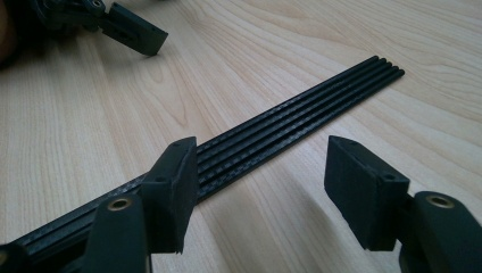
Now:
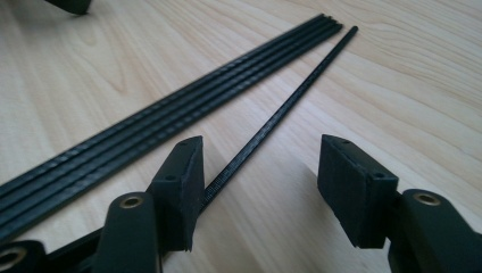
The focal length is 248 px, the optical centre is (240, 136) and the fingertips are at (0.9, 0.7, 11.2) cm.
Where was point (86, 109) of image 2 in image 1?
[153, 141]
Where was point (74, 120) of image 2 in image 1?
[142, 149]
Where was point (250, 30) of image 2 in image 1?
[303, 70]
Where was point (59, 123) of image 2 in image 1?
[130, 152]
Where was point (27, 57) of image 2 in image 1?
[108, 92]
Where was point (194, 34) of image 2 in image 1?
[250, 74]
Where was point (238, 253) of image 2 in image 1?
out of view
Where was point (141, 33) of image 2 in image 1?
[202, 72]
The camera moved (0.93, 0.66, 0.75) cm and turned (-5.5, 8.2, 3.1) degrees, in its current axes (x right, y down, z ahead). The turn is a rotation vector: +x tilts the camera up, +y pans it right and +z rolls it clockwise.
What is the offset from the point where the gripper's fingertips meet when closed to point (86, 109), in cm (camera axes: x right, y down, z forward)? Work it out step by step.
Same point in image 1: (153, 141)
Lens distortion: small
Corrected for the turn = (153, 141) rotated by (5.5, -8.2, -3.1) degrees = (110, 123)
Disparity in x = 110 - 86 = 24 px
Pixels from centre = 110 - 240 = -130 px
Depth = (focal length * move right - pixels from centre * move ahead) / disparity = (248 * 0.93 - (-130) * 0.75) / 24 = (230.64 - (-97.5)) / 24 = 328.14 / 24 = 13.7 cm
Right of the camera = (x - centre x) * depth / focal length = (86 - 240) * 13.7 / 248 = -8.5 cm
Down from the camera = (y - centre y) * depth / focal length = (109 - 136) * 13.7 / 248 = -1.5 cm
Offset = (right, down, depth) - fingertips = (-8.5, -1.5, 13.7) - (0.9, 0.7, 11.2) = (-9.4, -2.2, 2.5) cm
Between the fingers? no
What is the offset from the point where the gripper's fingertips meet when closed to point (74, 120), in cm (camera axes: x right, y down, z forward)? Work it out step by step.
Same point in image 1: (142, 149)
Lens distortion: small
Corrected for the turn = (142, 149) rotated by (5.5, -8.2, -3.1) degrees = (99, 132)
Disparity in x = 99 - 74 = 25 px
Pixels from centre = 99 - 240 = -141 px
Depth = (focal length * move right - pixels from centre * move ahead) / disparity = (248 * 0.93 - (-141) * 0.75) / 25 = (230.64 - (-105.75)) / 25 = 336.39 / 25 = 13.5 cm
Right of the camera = (x - centre x) * depth / focal length = (74 - 240) * 13.5 / 248 = -9.0 cm
Down from the camera = (y - centre y) * depth / focal length = (120 - 136) * 13.5 / 248 = -0.9 cm
Offset = (right, down, depth) - fingertips = (-9.0, -0.9, 13.5) - (0.9, 0.7, 11.2) = (-9.9, -1.6, 2.3) cm
Between the fingers? no
